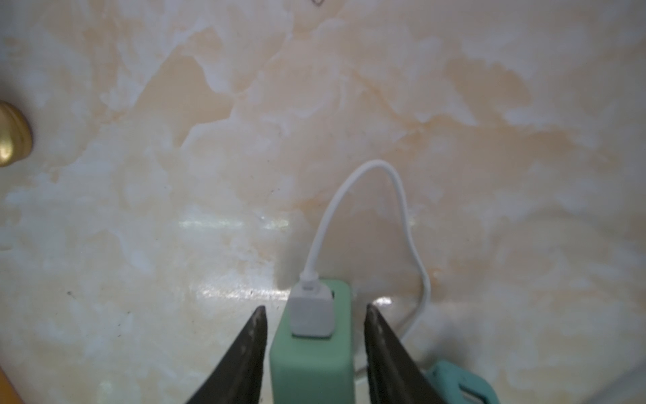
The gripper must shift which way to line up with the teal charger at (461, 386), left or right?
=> My answer: right.
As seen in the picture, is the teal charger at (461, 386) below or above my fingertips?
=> The teal charger at (461, 386) appears below the fingertips in the picture.
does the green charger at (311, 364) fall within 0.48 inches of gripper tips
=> nope
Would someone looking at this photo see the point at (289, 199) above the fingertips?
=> Yep.
